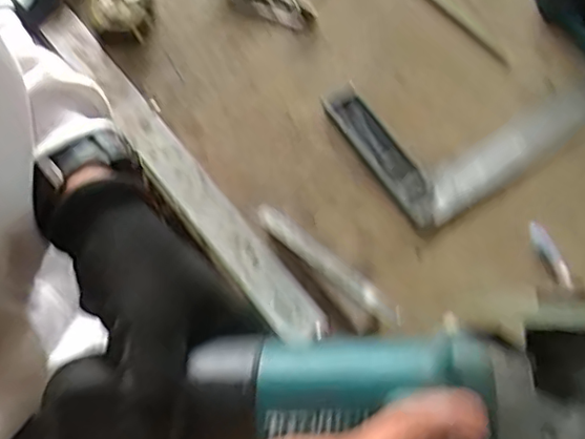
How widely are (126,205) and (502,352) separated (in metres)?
0.188

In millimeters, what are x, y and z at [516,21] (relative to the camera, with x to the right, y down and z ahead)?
(277, -245, 758)

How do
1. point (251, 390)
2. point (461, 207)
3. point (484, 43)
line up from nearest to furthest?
1. point (251, 390)
2. point (461, 207)
3. point (484, 43)

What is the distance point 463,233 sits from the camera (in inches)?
25.98

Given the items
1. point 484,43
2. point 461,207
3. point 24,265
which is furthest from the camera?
point 484,43

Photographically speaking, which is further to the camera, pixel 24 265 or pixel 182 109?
pixel 182 109

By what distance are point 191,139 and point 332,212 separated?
0.183m

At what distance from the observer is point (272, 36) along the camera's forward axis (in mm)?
767

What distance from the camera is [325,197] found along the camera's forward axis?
69.3 centimetres

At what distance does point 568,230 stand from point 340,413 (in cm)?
54.0

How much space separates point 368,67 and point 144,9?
0.283 metres

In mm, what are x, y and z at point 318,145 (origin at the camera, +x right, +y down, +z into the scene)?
(30, -85, 702)

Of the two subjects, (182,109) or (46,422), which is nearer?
(46,422)

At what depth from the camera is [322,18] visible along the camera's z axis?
77.8cm

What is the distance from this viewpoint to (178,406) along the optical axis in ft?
0.874

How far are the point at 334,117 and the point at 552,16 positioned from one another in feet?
1.020

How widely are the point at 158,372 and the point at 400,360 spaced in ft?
0.347

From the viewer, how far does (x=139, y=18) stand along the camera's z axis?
0.746 meters

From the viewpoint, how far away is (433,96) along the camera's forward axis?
0.718 meters

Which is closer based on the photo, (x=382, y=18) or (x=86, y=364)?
(x=86, y=364)

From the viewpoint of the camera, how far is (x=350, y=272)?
0.616 meters

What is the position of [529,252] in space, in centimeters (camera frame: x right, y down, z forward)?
(25.7, 3.6, 66.3)

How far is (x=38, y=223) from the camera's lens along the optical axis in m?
0.312
